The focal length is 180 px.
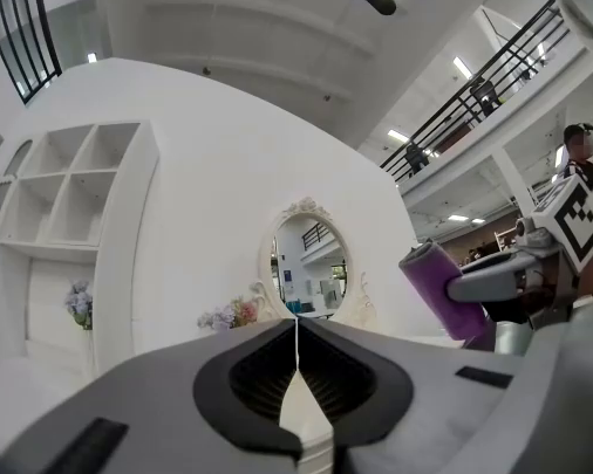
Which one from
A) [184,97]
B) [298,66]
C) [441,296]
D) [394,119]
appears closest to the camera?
[441,296]

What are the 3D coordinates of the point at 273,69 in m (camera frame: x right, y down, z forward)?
(-0.529, -3.857, 3.088)

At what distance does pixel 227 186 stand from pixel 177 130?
584mm

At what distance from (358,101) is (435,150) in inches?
100.25

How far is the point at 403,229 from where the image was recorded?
52.97 inches

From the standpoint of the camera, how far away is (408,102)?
3.297m

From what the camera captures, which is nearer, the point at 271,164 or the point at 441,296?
the point at 441,296

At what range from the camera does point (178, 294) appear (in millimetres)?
661

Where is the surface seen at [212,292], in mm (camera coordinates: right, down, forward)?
(-366, 244, 719)

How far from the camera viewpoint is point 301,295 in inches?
33.66

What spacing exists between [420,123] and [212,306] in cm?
600.4

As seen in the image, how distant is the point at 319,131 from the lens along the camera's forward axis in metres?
1.447

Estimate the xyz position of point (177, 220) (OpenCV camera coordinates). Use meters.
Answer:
(-0.576, -0.075, 0.760)

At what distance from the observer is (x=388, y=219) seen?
51.60 inches

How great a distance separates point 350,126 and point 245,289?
541.0cm

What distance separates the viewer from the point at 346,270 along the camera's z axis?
100.9 centimetres

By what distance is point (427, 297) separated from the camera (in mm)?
177

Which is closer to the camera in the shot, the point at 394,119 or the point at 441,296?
the point at 441,296

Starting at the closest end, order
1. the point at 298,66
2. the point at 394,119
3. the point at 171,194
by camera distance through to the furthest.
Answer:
1. the point at 171,194
2. the point at 298,66
3. the point at 394,119

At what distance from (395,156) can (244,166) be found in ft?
13.427

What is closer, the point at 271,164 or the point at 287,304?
the point at 287,304

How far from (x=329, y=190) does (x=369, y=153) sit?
502.0 cm

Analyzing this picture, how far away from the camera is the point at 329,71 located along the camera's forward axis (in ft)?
10.519
